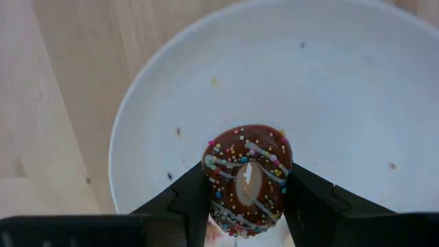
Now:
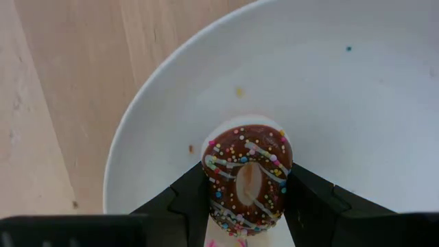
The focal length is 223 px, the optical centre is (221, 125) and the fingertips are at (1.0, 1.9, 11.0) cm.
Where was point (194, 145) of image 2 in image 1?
[181, 127]
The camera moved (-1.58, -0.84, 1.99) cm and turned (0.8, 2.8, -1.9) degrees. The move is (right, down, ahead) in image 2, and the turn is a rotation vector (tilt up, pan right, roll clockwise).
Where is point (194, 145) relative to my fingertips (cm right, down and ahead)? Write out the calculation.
Same point in image 1: (181, 127)
Lens distortion: small
With the camera's turn undone = (181, 127) rotated by (-0.8, -2.8, 1.9) degrees = (170, 129)
Parallax in x = 170 - 194 = -24 px
Pixels from centre = 170 - 221 = -51 px
Depth = (focal length * move right - pixels from centre * move ahead) / parallax = (223 * (-1.58) - (-51) * 1.99) / (-24) = (-352.34 - (-101.49)) / (-24) = -250.85 / (-24) = 10.5 cm
Right of the camera = (x - centre x) * depth / focal length = (194 - 221) * 10.5 / 223 = -1.3 cm
Down from the camera = (y - centre y) * depth / focal length = (145 - 125) * 10.5 / 223 = 0.9 cm
From the fingertips = (right, down, depth) - fingertips = (-1.3, 0.9, 10.5) - (1.0, 1.9, 11.0) = (-2.3, -1.0, -0.5) cm
Between the fingers? maybe
